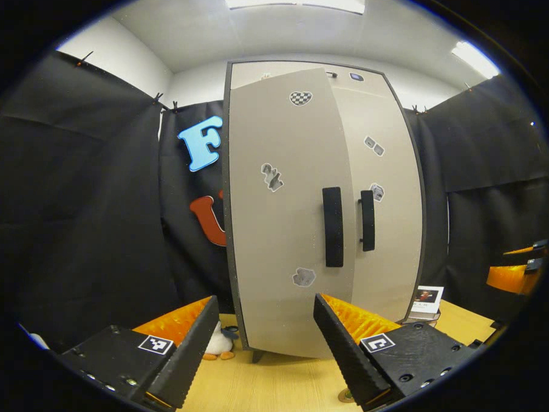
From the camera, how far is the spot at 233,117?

approx. 41.6 cm

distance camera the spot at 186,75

approx. 123.7 cm

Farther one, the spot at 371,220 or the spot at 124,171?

the spot at 124,171

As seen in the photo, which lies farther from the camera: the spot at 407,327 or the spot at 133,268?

the spot at 133,268

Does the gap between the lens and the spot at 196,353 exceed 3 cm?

yes

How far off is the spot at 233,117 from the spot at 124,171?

approx. 61.9 cm

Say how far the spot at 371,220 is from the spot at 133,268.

approx. 92.5 cm

